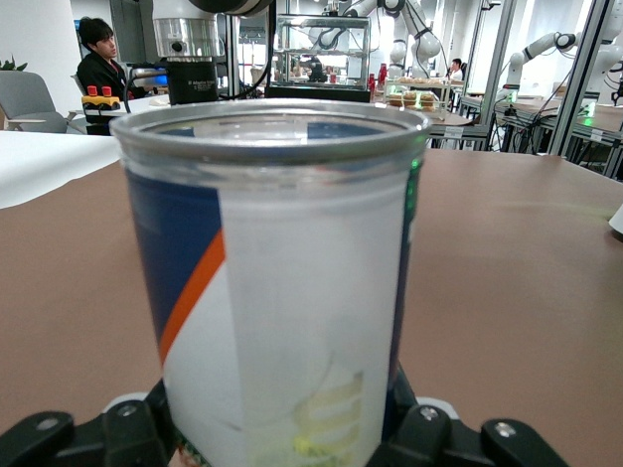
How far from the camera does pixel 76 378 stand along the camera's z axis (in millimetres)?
287

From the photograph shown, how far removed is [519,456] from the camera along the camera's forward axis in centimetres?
9.2

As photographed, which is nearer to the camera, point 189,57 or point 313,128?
point 313,128

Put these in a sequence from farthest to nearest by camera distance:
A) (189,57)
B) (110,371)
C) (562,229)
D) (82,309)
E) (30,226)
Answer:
1. (562,229)
2. (30,226)
3. (189,57)
4. (82,309)
5. (110,371)

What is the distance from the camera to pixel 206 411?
0.092 m

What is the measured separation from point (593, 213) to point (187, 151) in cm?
81.2

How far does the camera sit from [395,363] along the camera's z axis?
4.32 inches

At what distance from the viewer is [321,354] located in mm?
84

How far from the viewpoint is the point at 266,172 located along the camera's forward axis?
6.8 centimetres

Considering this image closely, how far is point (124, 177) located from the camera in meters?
0.774

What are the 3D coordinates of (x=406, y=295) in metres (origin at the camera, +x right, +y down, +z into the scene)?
(0.103, 0.067, 0.414)

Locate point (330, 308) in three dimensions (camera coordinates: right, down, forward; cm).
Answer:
(0.4, 1.6, 8.1)

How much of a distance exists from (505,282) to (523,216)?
264 mm

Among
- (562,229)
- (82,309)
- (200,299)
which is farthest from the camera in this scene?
(562,229)

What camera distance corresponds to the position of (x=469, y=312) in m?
0.387

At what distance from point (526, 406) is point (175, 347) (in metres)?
0.288

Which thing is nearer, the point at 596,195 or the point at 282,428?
the point at 282,428

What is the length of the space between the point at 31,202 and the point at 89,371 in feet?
1.518

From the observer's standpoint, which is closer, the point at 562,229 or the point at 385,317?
the point at 385,317

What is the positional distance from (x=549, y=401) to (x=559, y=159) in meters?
1.042

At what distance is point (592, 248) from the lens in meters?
0.542

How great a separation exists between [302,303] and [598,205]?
0.855 meters

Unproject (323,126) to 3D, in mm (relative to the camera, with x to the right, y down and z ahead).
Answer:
(4, -34, 123)
